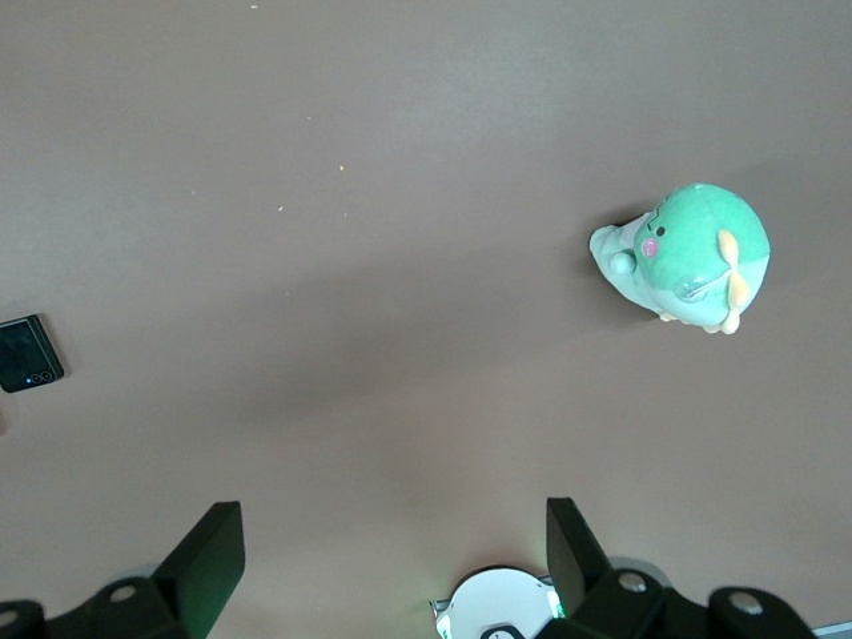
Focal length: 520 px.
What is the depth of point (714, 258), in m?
0.414
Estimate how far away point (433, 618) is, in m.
0.743
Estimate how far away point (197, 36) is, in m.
0.529
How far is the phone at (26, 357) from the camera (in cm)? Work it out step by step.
True span ≈ 8.4 cm
Opposite edges: (16, 319), (34, 386)
Span in the image = √((34 − 16)² + (386 − 319)²) = 69 px
Distance from the camera = focal length × true span / span in the image = 520 × 8.4 / 69 = 63.3 cm
